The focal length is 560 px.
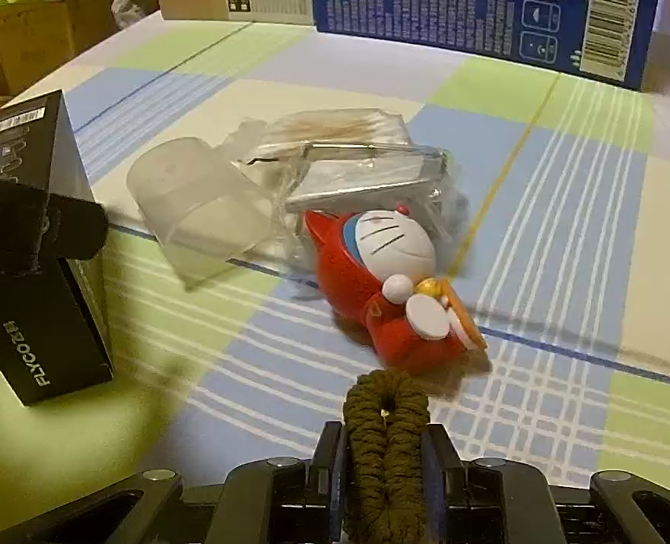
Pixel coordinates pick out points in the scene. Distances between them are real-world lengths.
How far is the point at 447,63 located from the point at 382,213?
250 mm

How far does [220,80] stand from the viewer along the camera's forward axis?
0.411 metres

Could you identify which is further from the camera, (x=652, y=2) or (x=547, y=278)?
(x=652, y=2)

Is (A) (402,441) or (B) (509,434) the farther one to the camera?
(B) (509,434)

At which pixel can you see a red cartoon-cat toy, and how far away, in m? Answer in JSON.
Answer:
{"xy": [384, 293], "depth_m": 0.188}

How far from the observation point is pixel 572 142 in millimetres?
319

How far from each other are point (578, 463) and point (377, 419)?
3.22 inches

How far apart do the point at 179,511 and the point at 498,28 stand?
41.3 centimetres

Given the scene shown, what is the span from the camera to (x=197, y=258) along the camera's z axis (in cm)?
26.3

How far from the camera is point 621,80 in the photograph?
1.219ft

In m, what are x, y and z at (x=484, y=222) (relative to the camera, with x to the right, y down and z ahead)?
(0.071, -0.024, 0.266)

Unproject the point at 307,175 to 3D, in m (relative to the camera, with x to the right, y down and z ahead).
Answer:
(-0.013, -0.043, 0.255)

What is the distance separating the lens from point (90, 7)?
1.026m

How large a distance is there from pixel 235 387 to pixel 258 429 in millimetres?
21

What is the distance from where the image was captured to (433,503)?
0.103 meters

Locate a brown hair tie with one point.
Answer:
[384, 445]

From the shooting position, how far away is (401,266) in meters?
0.199

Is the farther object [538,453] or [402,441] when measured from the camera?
[538,453]

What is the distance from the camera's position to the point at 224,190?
26.3cm
